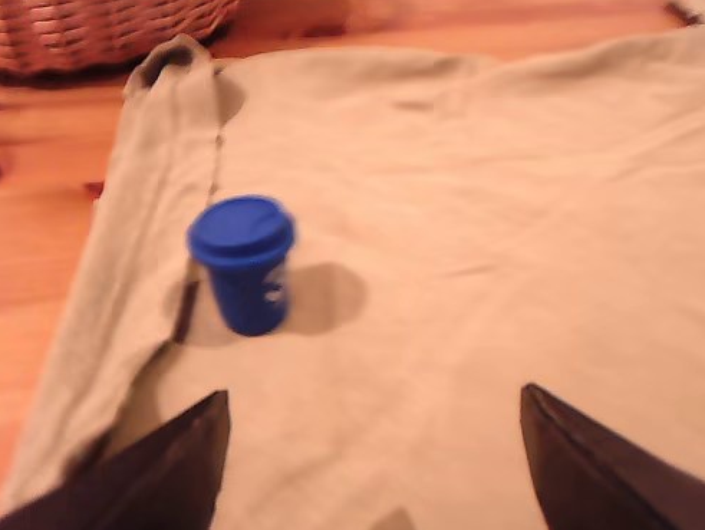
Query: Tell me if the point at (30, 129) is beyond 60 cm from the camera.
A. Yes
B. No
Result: B. No
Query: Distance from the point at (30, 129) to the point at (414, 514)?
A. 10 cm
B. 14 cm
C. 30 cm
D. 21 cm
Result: C. 30 cm
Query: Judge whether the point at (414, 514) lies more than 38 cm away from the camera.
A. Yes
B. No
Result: B. No
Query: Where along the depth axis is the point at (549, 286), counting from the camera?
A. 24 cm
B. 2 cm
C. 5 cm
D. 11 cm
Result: A. 24 cm
